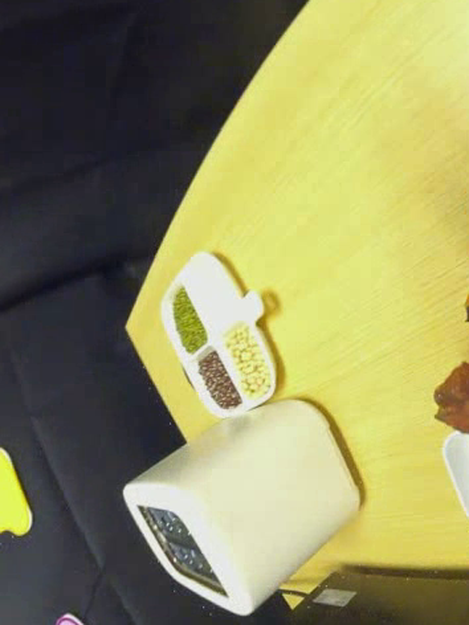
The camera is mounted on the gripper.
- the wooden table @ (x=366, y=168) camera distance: 219 mm
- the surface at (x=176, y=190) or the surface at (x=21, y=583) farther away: the surface at (x=176, y=190)
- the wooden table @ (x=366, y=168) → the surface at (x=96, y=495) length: 654 mm
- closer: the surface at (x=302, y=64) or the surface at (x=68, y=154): the surface at (x=302, y=64)
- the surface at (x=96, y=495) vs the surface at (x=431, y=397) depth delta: 405 mm
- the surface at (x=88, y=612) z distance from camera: 536 mm
